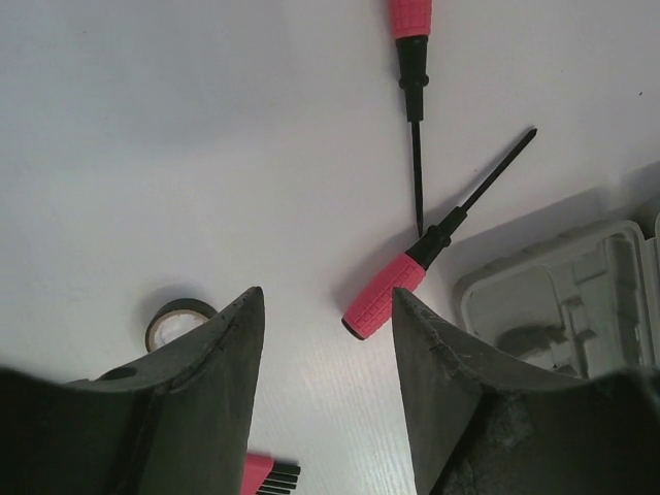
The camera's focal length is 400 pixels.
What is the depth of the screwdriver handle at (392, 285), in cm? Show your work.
Real span ≈ 5.4 cm
Endpoints: (351, 331), (415, 261)
Span in the image = √((415 - 351)² + (331 - 261)²) = 95 px
Distance from the camera = focal length · real span / span in the image = 400 · 5.4 / 95 = 22.7 cm
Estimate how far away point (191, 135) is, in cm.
20.8
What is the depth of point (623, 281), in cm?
25.9
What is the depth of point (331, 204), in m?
0.23
